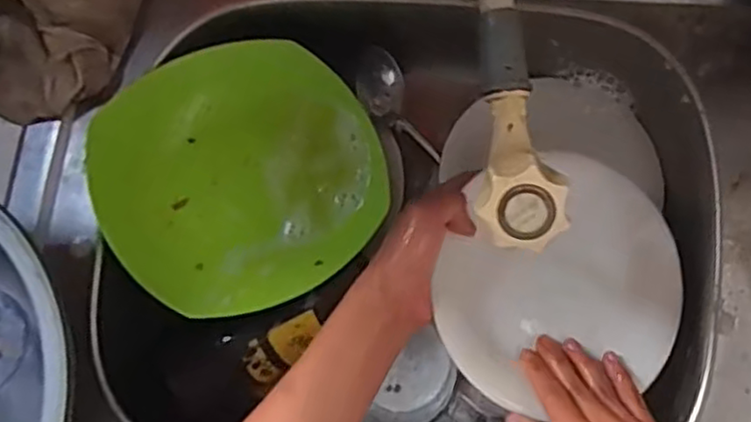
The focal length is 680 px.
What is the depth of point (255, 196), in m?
0.526
